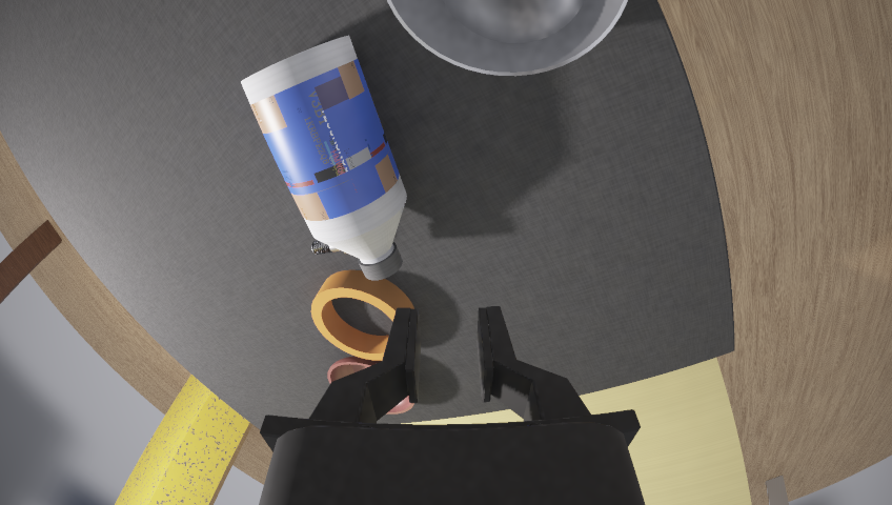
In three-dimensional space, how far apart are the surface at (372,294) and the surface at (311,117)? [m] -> ~0.17 m
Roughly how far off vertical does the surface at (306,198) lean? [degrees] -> ~76 deg
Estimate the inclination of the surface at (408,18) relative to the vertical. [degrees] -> ~1 deg
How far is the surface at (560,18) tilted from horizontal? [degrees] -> ~0 deg
